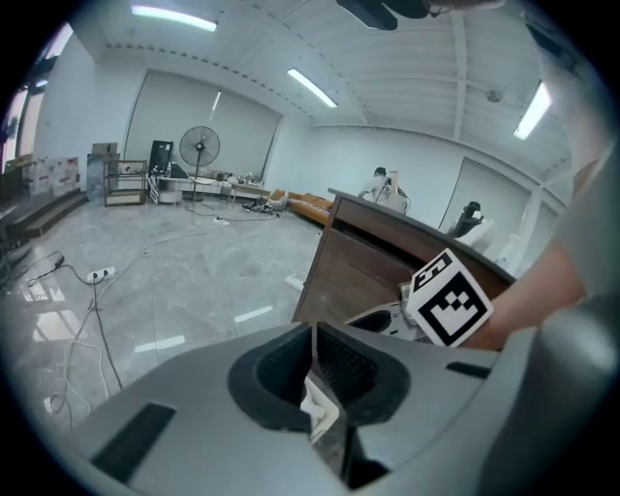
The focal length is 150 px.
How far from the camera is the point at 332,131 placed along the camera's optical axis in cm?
338.2

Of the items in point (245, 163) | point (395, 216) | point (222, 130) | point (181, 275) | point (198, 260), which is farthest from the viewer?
point (245, 163)

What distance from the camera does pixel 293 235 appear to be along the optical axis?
2290mm

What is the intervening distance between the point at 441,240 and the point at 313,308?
405mm

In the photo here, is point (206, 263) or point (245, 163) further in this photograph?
point (245, 163)

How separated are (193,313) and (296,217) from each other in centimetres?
324.2

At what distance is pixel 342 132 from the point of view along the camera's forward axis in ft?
10.553

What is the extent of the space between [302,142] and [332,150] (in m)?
1.076

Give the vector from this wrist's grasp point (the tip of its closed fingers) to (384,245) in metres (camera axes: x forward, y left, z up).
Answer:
(0.203, -0.157, 0.061)

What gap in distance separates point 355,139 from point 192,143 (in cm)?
358.1

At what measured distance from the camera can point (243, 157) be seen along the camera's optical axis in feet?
10.806

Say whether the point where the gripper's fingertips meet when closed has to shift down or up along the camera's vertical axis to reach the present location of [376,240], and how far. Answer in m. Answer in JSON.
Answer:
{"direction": "up", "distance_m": 0.072}

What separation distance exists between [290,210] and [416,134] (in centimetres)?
360.2

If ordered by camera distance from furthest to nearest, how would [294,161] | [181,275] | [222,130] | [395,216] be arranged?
[294,161] → [222,130] → [181,275] → [395,216]

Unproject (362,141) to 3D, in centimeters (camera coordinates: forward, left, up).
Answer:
(295.2, -122.8, 257.4)

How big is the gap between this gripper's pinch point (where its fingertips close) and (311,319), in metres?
0.418

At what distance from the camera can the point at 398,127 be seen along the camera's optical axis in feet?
7.484

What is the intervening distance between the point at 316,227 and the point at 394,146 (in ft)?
8.343

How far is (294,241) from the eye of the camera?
2.093 meters

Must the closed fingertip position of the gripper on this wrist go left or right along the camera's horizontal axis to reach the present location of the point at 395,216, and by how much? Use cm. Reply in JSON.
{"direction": "right", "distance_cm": 16.9}

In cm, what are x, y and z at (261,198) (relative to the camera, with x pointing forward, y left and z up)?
(340.3, 124.9, 125.6)

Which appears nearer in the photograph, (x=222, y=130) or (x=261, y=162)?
(x=222, y=130)

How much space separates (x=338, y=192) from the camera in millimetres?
361

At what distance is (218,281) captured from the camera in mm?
934

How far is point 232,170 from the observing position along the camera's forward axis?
129.93 inches

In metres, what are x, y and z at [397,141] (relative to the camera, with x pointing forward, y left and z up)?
(2.473, -1.857, 2.315)

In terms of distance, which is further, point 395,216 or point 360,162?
point 360,162
